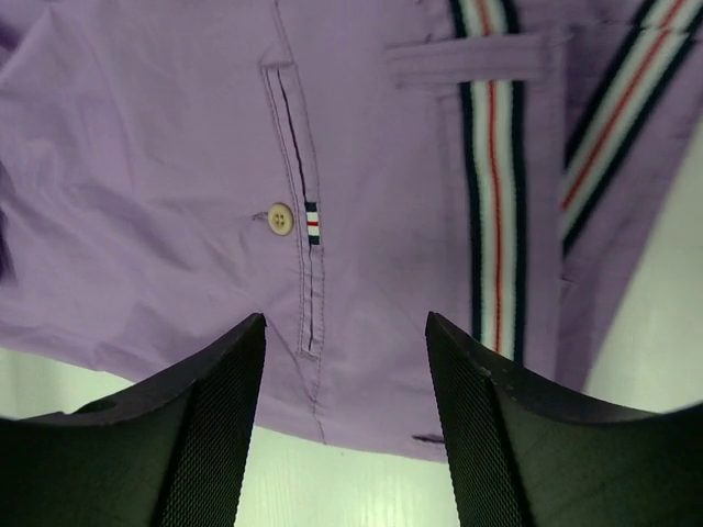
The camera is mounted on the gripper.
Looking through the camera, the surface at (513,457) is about seven centimetres away.
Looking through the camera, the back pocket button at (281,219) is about twenty-one centimetres away.
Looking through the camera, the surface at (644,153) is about sixteen centimetres away.
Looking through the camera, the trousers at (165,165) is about twenty-three centimetres away.
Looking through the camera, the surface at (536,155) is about sixteen centimetres away.
